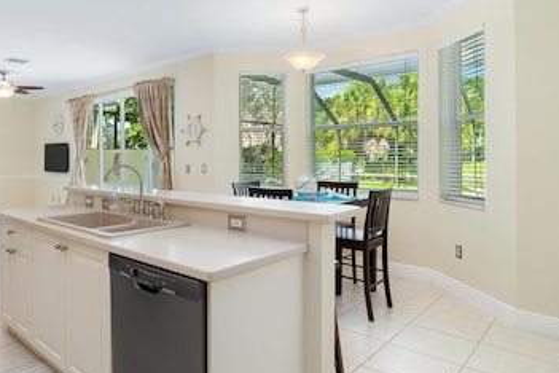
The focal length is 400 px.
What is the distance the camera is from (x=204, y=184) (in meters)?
5.11

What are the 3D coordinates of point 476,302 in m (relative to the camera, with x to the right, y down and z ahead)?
(1.53, 0.93, 3.86)

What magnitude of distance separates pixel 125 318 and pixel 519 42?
3281mm

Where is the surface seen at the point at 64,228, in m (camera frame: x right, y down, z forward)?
(-1.19, 0.24, 2.03)

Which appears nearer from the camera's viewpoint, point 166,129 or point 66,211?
point 66,211

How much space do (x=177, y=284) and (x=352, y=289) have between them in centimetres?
295

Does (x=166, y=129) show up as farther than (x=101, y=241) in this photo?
Yes

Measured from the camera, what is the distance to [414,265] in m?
4.54

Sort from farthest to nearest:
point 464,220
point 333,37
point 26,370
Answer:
point 333,37 → point 464,220 → point 26,370

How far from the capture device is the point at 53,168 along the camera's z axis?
744 centimetres

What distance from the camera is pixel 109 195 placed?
267 cm

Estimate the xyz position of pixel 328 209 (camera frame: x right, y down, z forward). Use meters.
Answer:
(0.20, 0.10, 2.02)

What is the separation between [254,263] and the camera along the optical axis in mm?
1581

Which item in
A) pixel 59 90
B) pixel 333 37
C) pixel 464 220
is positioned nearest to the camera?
pixel 464 220

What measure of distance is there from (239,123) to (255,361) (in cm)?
374

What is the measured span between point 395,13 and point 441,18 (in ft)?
1.34

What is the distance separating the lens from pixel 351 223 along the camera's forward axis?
3973mm

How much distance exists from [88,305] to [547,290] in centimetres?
311

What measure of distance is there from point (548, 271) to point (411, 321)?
0.96 metres

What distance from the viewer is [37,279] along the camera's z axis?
7.35ft

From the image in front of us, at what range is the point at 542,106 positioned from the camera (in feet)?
10.7

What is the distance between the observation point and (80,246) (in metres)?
1.90
